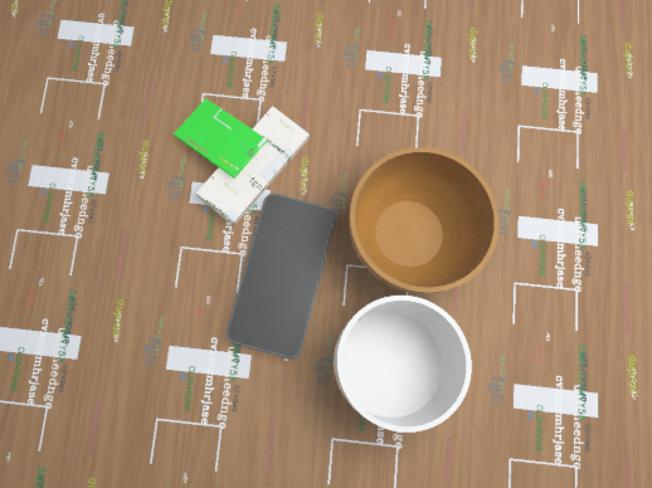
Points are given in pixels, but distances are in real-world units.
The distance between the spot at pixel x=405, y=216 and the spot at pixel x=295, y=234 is 4.3 inches.
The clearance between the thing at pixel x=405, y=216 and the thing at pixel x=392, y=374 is 0.2 inches.
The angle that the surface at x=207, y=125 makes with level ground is 14 degrees.
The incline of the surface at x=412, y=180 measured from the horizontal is 55 degrees.
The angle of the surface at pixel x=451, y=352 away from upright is 3 degrees.
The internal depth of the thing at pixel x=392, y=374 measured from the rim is 2.6 inches.
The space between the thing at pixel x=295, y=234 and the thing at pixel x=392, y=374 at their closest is 1.2 inches.
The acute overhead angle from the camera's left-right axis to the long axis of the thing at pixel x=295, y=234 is 76 degrees.
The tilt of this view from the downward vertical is 12 degrees.
